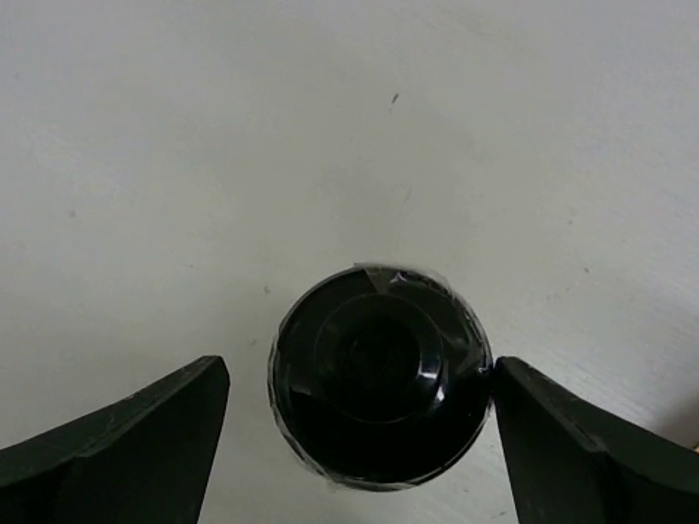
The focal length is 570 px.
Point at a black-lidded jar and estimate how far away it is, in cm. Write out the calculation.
Location: (381, 361)
Edge pixels: (366, 489), (392, 267)
Span in the image = √((392 - 366)² + (489 - 267)²) = 224 px
Real span ≈ 5.7 cm
Distance = focal length × real span / span in the image = 570 × 5.7 / 224 = 14.5 cm
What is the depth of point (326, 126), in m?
0.27
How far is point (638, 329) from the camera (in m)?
0.26
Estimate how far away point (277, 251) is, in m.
0.26
